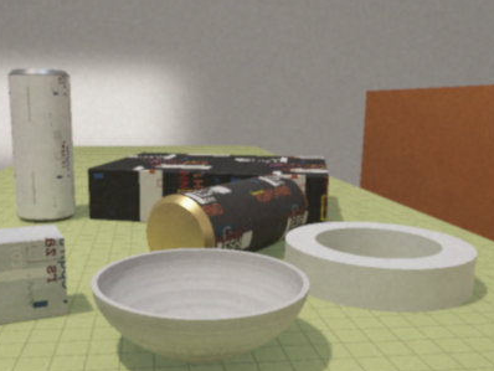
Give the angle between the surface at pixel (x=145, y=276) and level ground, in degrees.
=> 60
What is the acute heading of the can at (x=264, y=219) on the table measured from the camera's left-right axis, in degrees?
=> 58
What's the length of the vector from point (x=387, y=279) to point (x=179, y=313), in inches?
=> 4
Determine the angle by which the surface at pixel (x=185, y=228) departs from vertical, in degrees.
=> 0
